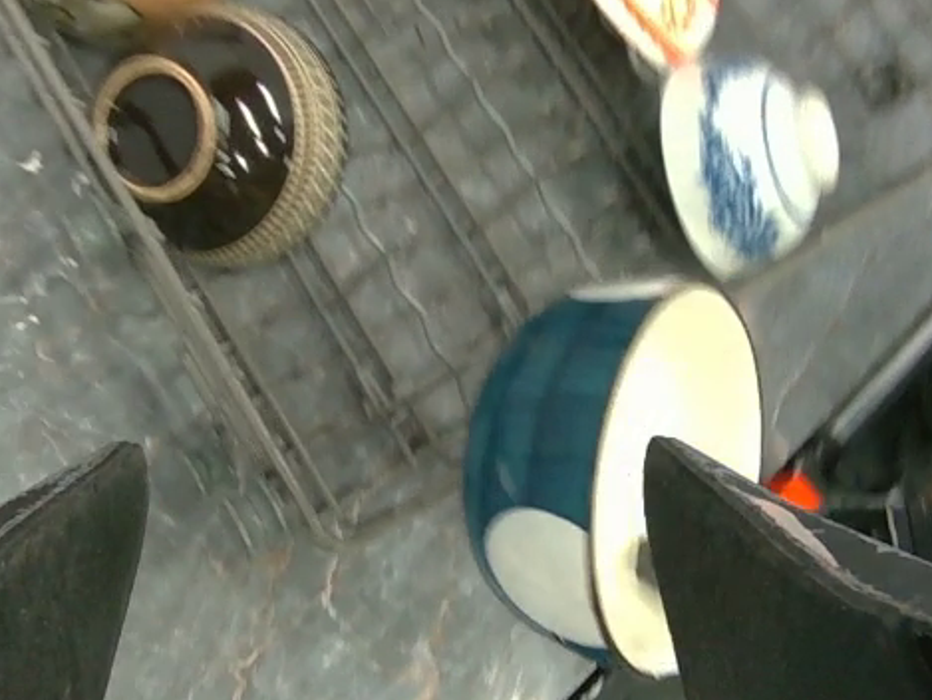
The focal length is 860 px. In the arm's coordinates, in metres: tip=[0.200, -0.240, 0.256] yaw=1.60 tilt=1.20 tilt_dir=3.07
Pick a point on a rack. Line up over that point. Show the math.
Rack: pixel (503, 201)
Spot straight below the gripper: (257, 557)
Offset right in the image ~ 0.124 m
Offset up in the image ~ 0.187 m
Image right, in the arm's axes = (cos(yaw), sin(yaw)) = (cos(1.60), sin(1.60)) = (-0.029, 1.000)
Image up, in the arm's axes = (-sin(yaw), cos(yaw)) = (-1.000, -0.029)
Move = offset right * image right + offset up * image up = 0.124 * (-0.029, 1.000) + 0.187 * (-1.000, -0.029) = (-0.191, 0.119) m
New position = tip + move = (0.200, -0.240) + (-0.191, 0.119) = (0.009, -0.121) m
Length of the move = sqrt((-0.191)**2 + 0.119**2) = 0.225 m
Lined up before moving (within 0.02 m)? 0.225 >= 0.02, so no
